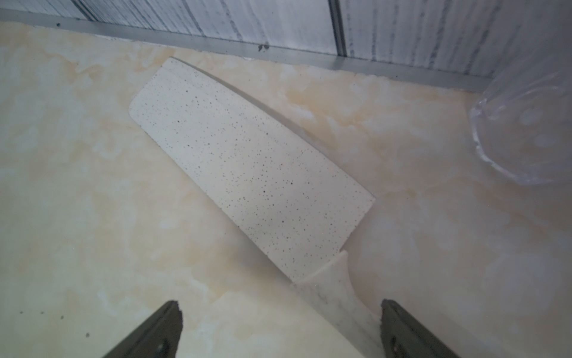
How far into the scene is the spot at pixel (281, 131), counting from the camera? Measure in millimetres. 142
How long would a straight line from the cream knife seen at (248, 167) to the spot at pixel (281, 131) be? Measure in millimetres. 34
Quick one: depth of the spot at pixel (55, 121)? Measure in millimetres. 172
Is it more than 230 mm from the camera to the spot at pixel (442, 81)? No
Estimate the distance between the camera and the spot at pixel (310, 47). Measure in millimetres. 154
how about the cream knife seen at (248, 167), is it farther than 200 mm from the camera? No
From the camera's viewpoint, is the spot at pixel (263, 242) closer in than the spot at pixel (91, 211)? Yes
